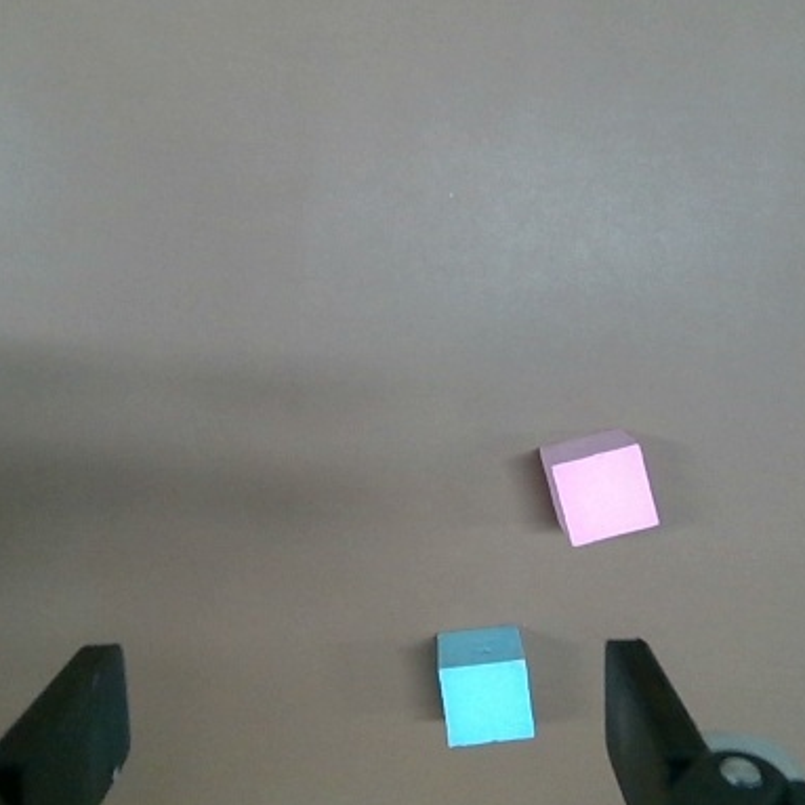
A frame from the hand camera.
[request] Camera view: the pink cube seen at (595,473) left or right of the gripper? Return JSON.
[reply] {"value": "right"}
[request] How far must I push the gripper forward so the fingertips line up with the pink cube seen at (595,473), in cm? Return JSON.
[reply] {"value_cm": 38.3}
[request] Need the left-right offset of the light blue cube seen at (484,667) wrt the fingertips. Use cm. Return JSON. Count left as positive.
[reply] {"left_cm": -5.9}
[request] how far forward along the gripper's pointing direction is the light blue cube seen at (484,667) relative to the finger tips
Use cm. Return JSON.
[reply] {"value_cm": 38.5}
